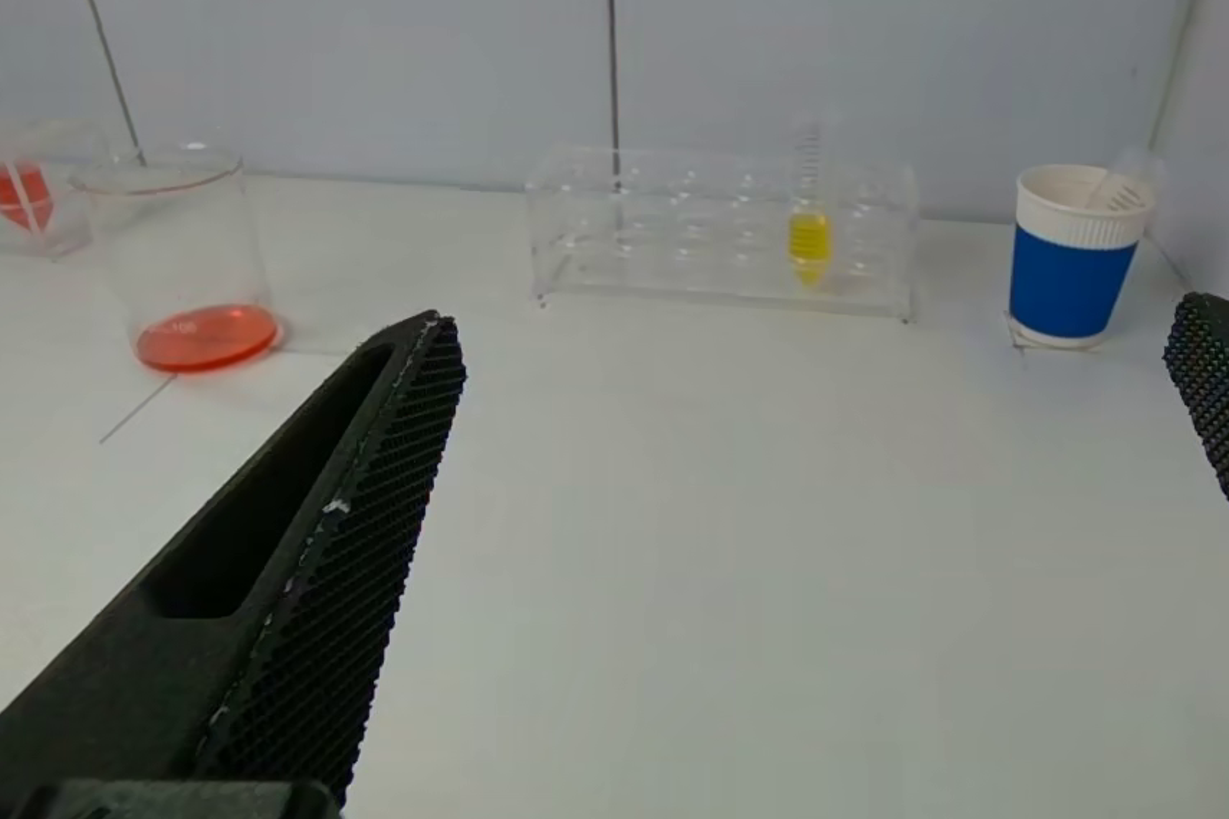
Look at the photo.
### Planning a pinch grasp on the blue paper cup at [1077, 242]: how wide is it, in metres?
0.063

